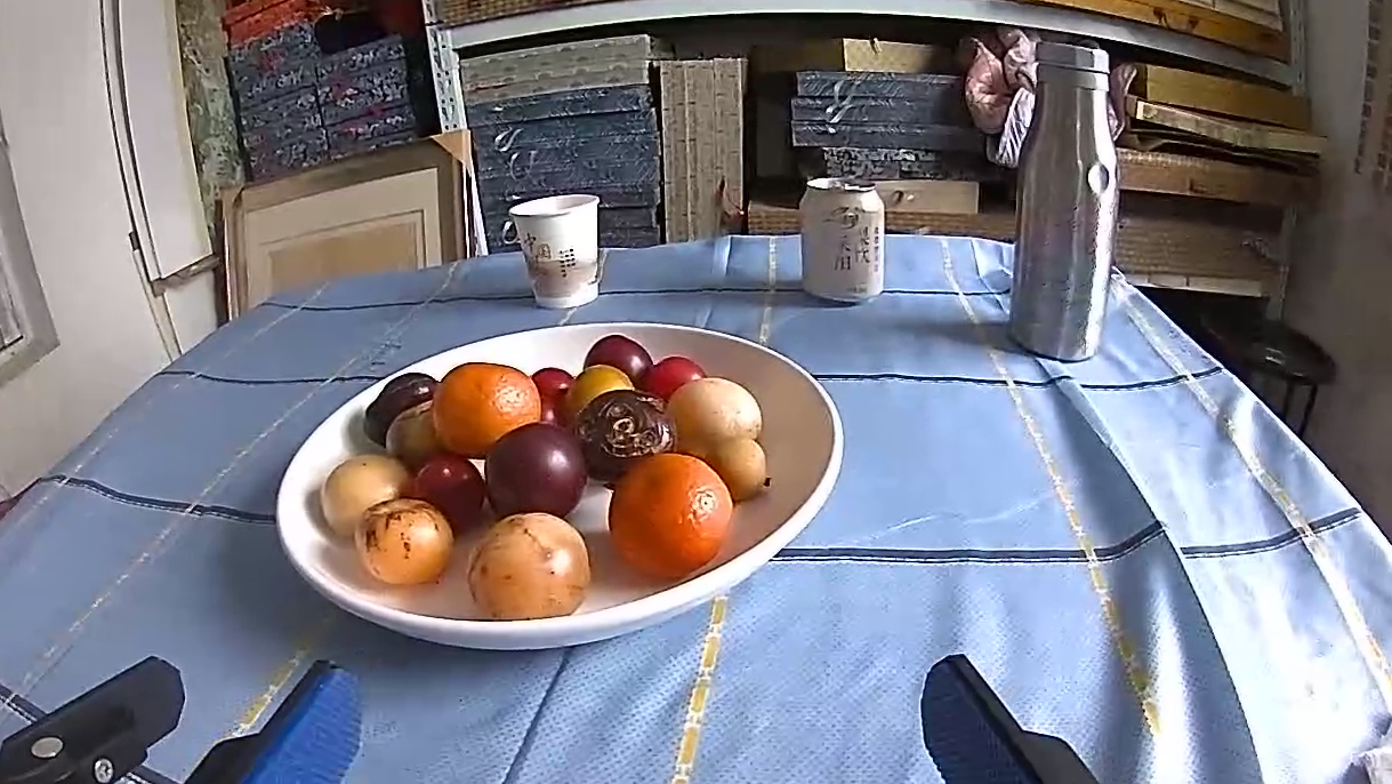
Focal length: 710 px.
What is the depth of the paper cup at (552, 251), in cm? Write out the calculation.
Actual size ≈ 6.2 cm
Edges: (522, 251), (598, 251)
Size in pixels = 598 - 522 = 76 px
Depth = focal length × actual size / size in pixels = 710 × 6.2 / 76 = 57.9 cm
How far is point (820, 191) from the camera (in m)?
0.484
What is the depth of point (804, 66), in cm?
121.5
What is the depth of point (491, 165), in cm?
136.2
